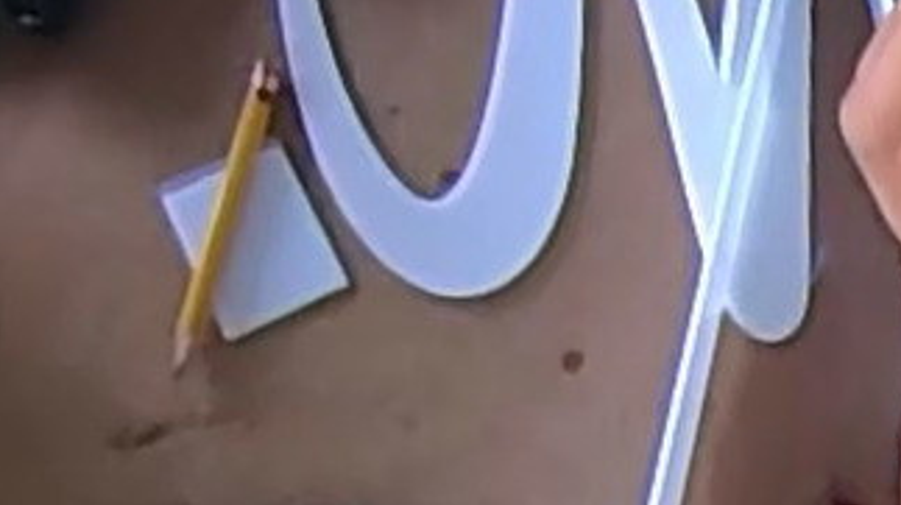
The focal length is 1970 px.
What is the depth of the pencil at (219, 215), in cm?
57.7
